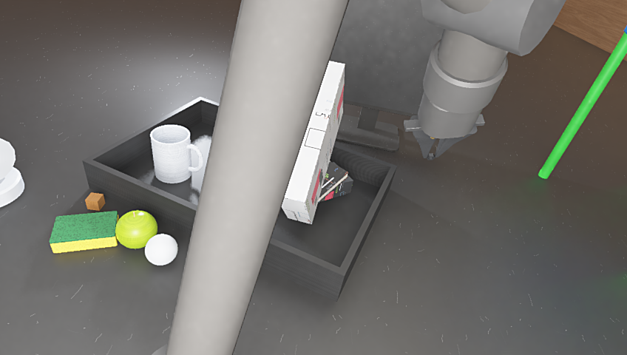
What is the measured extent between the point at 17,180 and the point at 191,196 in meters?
0.346

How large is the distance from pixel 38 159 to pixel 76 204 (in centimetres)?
20.7

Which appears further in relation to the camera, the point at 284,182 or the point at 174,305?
the point at 174,305

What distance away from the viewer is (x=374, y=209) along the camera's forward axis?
822 mm

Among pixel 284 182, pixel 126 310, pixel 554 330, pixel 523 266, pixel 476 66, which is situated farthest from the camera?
pixel 523 266

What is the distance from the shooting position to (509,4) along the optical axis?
261mm

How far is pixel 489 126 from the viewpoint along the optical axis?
1.426 meters

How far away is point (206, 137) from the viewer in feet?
3.552

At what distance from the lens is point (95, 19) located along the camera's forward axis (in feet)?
5.686

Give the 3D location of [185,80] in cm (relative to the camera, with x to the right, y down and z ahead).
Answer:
(-45.3, -34.3, 136.2)

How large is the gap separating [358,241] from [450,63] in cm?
45.6

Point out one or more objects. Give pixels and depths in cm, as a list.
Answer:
- mug [173,155]: 86.2 cm
- cube [95,201]: 79.2 cm
- ball [161,249]: 68.7 cm
- sponge [84,231]: 71.7 cm

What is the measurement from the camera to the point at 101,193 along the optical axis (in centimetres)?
84.8

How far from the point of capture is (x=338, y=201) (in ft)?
3.085

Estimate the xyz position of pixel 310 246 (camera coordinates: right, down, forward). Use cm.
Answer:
(-0.7, 14.5, 80.7)

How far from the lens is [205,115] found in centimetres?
113.2

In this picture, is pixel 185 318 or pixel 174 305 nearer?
pixel 185 318

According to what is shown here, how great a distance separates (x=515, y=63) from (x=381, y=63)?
1.432m
